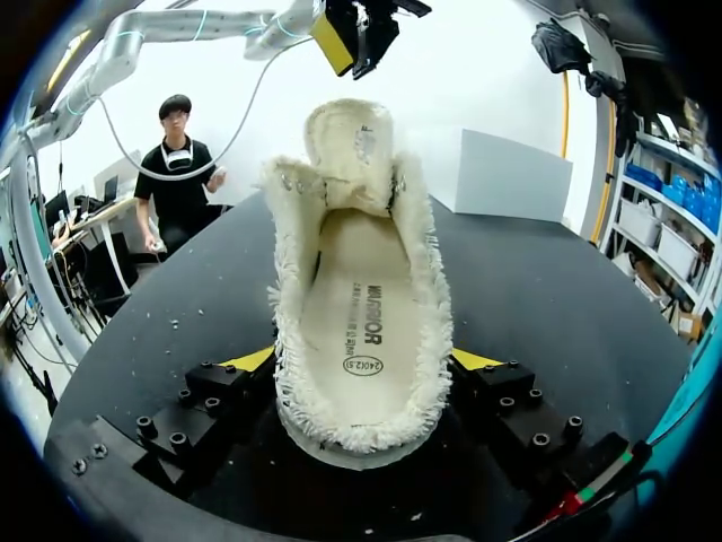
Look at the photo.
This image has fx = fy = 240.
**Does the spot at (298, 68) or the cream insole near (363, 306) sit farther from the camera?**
The spot at (298, 68).

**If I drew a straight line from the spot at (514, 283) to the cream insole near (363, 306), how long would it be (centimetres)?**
15.8cm.

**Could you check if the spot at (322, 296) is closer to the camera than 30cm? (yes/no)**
Yes.

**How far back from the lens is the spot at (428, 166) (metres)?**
0.467m.

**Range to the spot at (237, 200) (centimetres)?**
150.1cm.

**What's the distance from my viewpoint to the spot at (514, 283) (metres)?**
0.189m.

